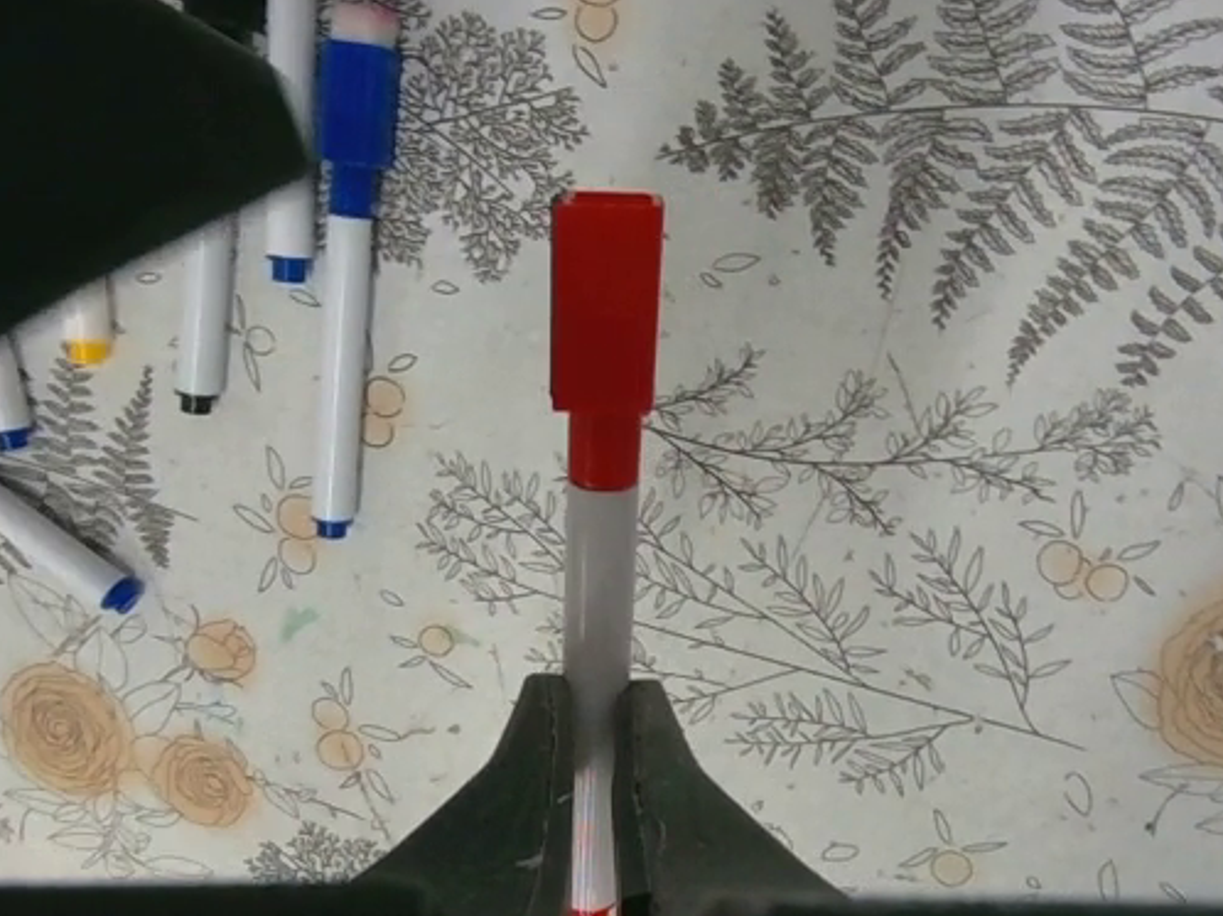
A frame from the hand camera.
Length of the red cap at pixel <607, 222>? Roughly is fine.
approx. 0.03 metres

